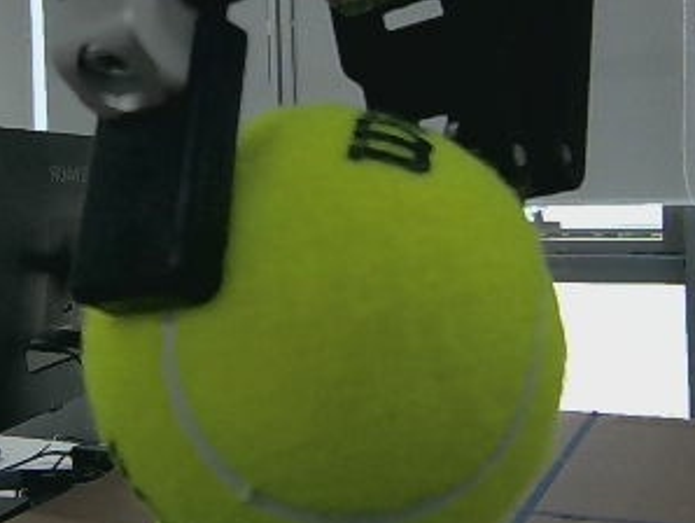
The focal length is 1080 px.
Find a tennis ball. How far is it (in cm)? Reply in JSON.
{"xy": [339, 421], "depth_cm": 13.1}
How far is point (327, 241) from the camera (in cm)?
13.6
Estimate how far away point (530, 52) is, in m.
0.21
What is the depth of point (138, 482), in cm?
14.6
